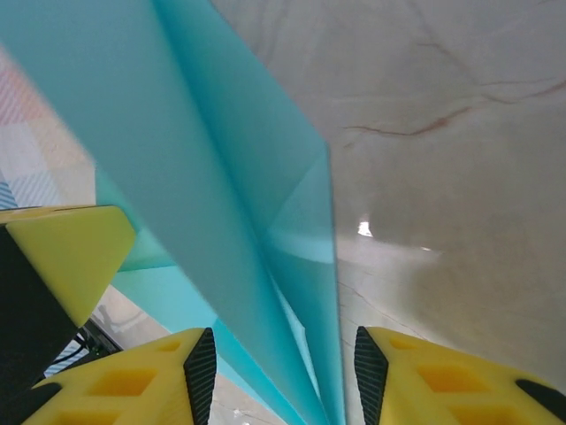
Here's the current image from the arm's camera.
(1) What depth would a depth sensor at the camera report for the point at (467,266)? Answer in cm. Number only.
Solution: 8.1
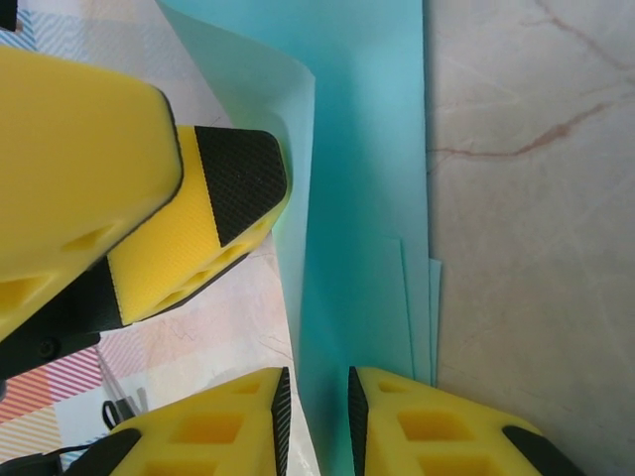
(2) What depth would a depth sensor at the camera report for the point at (320,198)? Answer in cm. Number only.
Solution: 9.4
